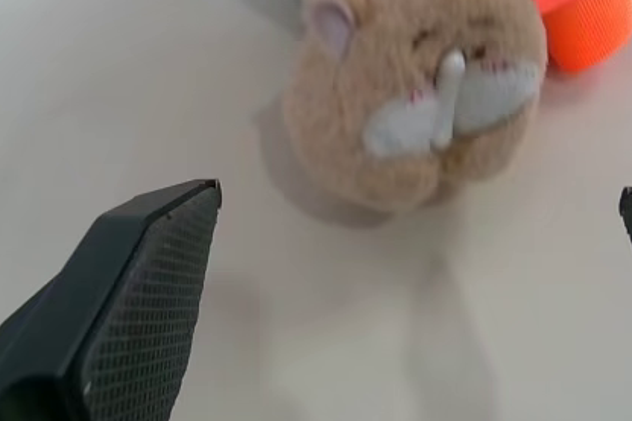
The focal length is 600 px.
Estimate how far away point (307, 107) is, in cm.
14.7
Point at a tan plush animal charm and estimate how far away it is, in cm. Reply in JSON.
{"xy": [412, 78], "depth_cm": 13.7}
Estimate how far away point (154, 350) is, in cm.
7.4
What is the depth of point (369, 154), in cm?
14.4
